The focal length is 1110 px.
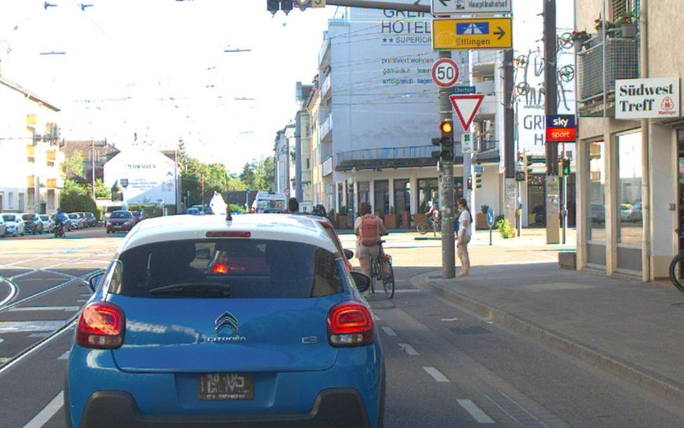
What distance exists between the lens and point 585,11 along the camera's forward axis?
22705mm

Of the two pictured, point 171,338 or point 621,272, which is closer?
point 171,338

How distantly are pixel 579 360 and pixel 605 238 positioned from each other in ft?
34.4

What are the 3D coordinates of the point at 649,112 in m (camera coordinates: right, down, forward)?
(4.90, -1.54, 17.70)

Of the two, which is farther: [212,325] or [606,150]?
[606,150]

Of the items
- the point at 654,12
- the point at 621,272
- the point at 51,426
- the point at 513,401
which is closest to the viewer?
the point at 51,426

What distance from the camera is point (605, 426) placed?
7960mm

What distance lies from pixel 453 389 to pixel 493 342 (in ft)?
10.4

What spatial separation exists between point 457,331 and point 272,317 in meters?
9.03

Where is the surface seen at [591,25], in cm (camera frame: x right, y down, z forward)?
(502, -361, 2230)

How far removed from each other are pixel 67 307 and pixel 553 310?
7.48 meters

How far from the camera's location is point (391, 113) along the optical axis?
74.2 meters

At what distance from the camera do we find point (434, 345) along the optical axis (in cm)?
1311

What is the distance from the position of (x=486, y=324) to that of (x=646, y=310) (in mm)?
2121

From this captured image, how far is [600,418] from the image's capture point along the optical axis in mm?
8224

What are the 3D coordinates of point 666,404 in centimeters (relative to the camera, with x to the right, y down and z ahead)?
(252, 141, 863)

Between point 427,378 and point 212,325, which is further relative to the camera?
point 427,378

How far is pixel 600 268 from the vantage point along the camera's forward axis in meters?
22.2

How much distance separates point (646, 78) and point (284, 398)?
574 inches

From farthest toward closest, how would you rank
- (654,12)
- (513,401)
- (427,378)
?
(654,12)
(427,378)
(513,401)

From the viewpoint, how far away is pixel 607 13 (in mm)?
21182

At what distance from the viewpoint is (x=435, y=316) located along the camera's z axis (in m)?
16.4

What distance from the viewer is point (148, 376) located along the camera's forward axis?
217 inches
